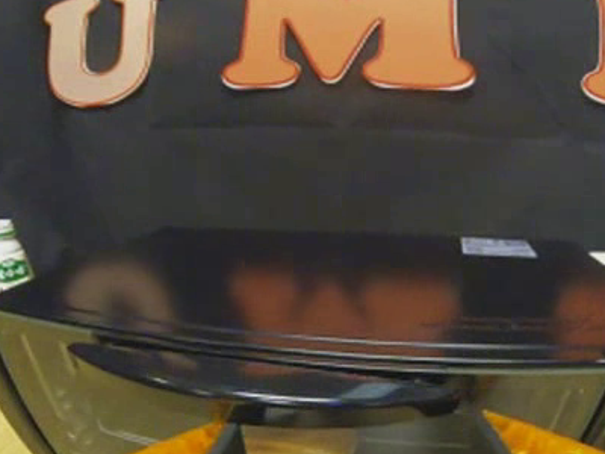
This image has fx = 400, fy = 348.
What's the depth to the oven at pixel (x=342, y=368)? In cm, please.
Roughly 15.3 centimetres
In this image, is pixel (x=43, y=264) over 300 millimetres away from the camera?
Yep
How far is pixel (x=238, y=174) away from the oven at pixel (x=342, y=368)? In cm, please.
Roughly 57.4 centimetres
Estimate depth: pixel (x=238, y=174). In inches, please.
Roughly 27.2 inches
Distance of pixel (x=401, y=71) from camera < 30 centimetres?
Nope
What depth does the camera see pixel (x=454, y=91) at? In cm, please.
Roughly 59.4 centimetres
